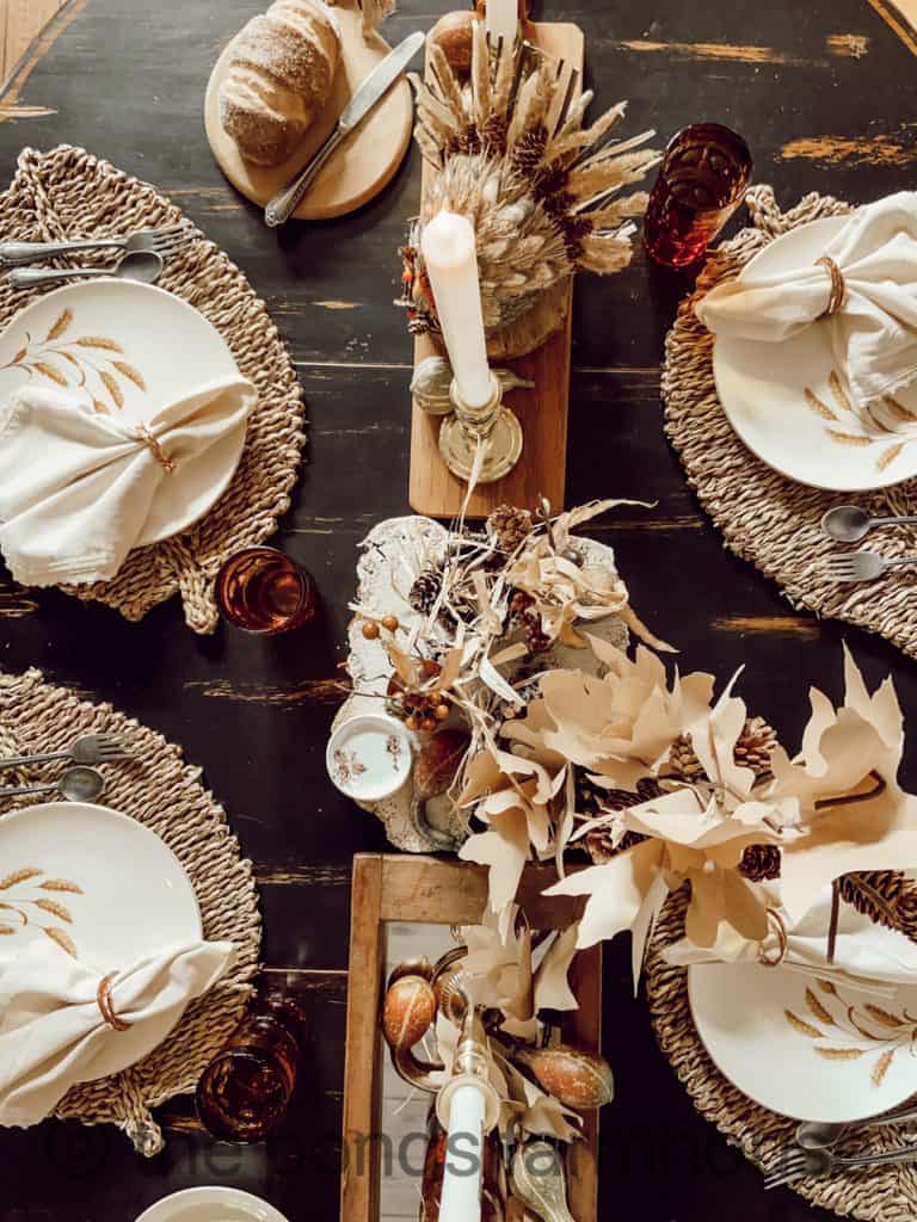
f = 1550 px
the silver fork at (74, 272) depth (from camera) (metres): 1.45
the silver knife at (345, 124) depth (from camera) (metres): 1.43
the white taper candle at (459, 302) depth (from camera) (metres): 1.10
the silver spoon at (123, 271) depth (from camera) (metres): 1.45
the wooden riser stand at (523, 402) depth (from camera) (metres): 1.36
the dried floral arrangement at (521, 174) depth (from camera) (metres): 1.21
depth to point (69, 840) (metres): 1.42
